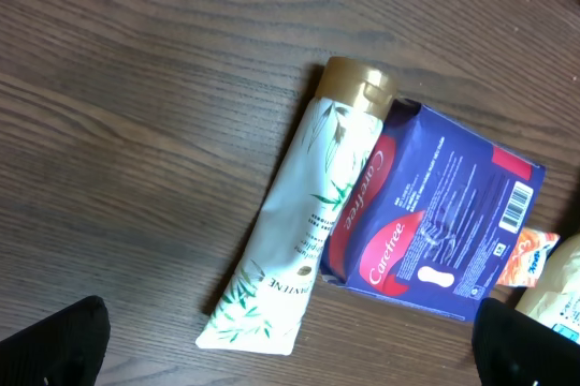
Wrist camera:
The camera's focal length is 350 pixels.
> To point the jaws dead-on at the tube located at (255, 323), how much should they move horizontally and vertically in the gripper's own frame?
2.0 centimetres to the left, 10.8 centimetres down
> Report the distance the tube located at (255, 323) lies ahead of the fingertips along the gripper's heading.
10.1 centimetres
